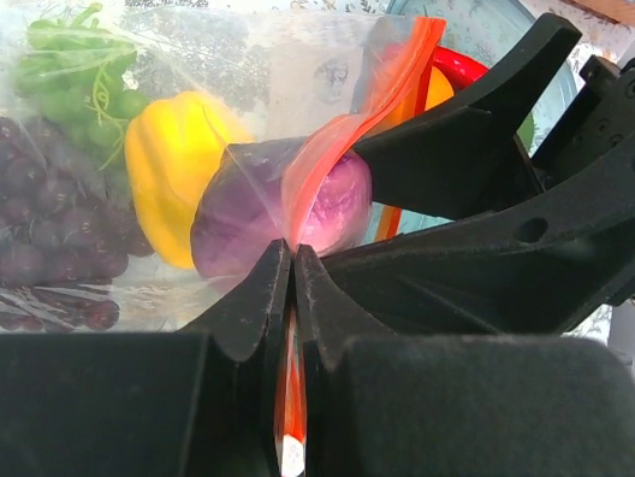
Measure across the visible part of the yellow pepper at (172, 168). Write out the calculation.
Physical span ≈ 8.0 cm
Opposite edges: (144, 231), (206, 96)
Apparent span = √((206 - 144)² + (231 - 96)²) = 149 px
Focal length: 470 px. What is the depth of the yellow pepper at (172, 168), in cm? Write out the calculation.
Depth = focal length · physical span / apparent span = 470 · 8.0 / 149 = 25.2 cm
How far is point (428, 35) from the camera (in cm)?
21.4
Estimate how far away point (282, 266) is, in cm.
11.8
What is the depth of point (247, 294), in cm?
9.7
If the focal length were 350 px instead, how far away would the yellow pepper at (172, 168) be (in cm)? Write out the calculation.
Depth = focal length · physical span / apparent span = 350 · 8.0 / 149 = 18.8 cm
